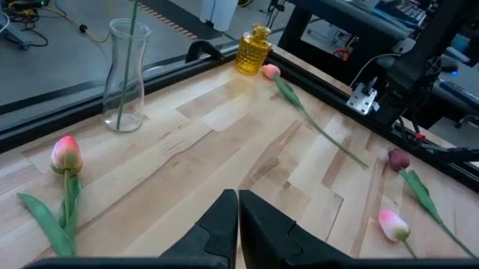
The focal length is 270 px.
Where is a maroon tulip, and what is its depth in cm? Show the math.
Position in the image: (398, 159)
Endpoints: (388, 164), (408, 154)
Size in the image = √((408 − 388)² + (164 − 154)²) = 22 px
True size ≈ 4.1 cm
Depth = focal length × true size / size in the image = 270 × 4.1 / 22 = 50.3 cm
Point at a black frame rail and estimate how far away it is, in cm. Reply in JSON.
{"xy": [426, 154], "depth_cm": 58.1}
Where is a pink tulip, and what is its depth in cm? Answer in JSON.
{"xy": [66, 154], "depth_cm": 29.8}
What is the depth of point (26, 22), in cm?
213.0
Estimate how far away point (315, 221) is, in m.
0.38
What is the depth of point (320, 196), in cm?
41.4
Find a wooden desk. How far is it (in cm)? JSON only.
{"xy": [220, 143], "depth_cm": 43.3}
